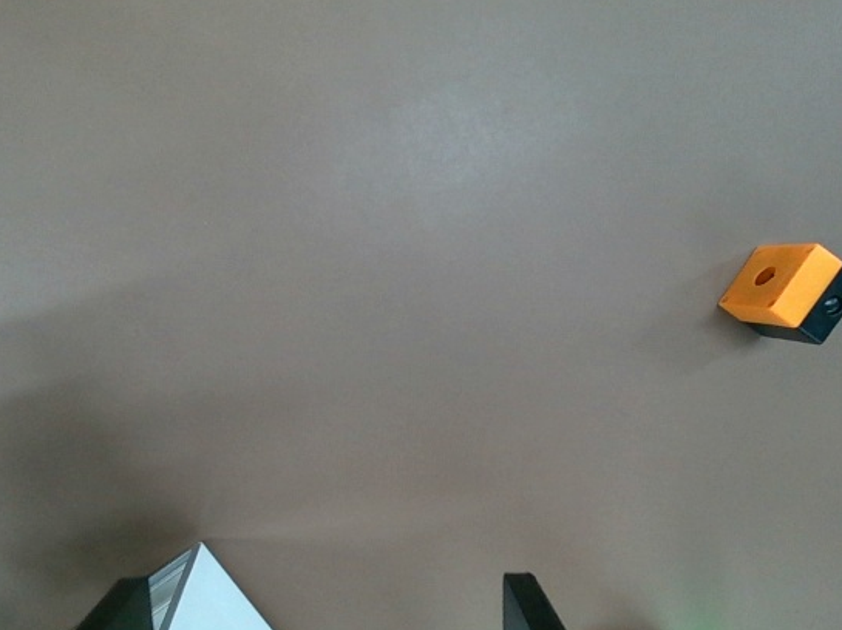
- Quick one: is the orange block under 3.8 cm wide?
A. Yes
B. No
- B.
